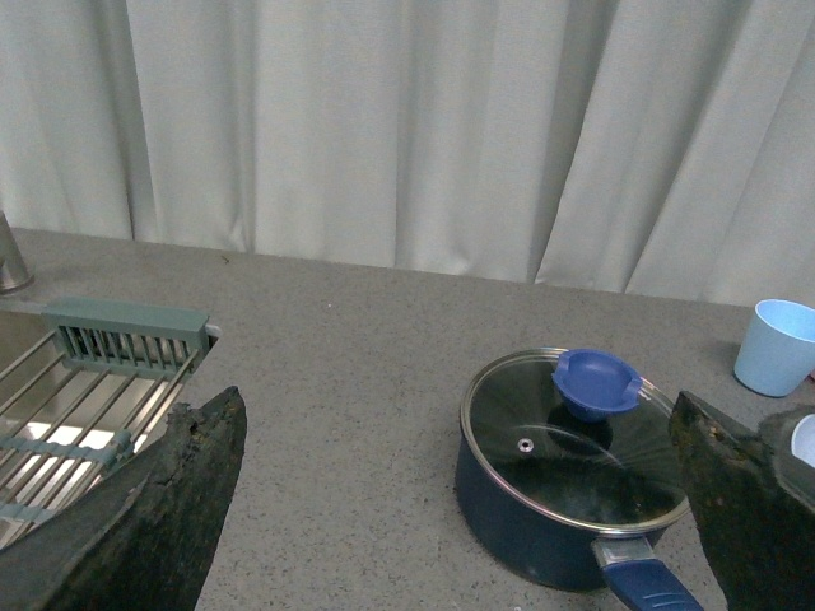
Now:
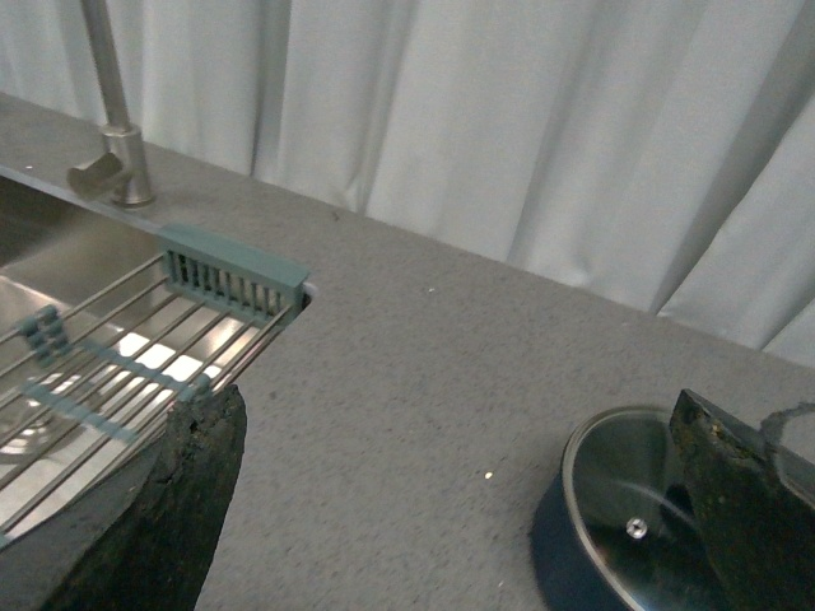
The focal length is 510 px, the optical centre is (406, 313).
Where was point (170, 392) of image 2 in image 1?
[88, 464]
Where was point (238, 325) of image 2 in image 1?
[149, 383]
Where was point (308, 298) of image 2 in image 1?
[213, 339]
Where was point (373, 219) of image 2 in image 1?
[263, 254]
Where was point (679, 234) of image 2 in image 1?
[531, 209]
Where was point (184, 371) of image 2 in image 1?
[100, 439]
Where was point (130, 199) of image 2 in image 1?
[6, 285]
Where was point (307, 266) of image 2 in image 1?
[206, 310]
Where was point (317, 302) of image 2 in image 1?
[222, 340]
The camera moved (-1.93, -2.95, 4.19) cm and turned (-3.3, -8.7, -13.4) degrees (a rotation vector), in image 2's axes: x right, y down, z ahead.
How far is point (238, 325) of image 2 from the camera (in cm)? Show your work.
Match in image 1: (149, 383)
Lens distortion: small
Corrected for the turn = (149, 383) rotated by (3.3, 8.7, 13.4) degrees = (235, 301)
Disparity in y = 301 - 325 = -24 px
Pixels from centre = 301 - 313 = -12 px
Depth = (focal length · move down - pixels from centre · move ahead) / disparity = (510 · (-2.95) - (-12) · 4.19) / (-24) = (-1504.5 - (-50.28)) / (-24) = -1454.22 / (-24) = 60.6 cm
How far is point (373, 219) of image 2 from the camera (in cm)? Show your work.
Match in image 1: (263, 254)
Lens distortion: small
Corrected for the turn = (263, 254) rotated by (3.3, 8.7, 13.4) degrees = (362, 204)
Disparity in y = 204 - 219 = -15 px
Pixels from centre = 204 - 313 = -109 px
Depth = (focal length · move down - pixels from centre · move ahead) / disparity = (510 · (-2.95) - (-109) · 4.19) / (-15) = (-1504.5 - (-456.71)) / (-15) = -1047.79 / (-15) = 69.9 cm
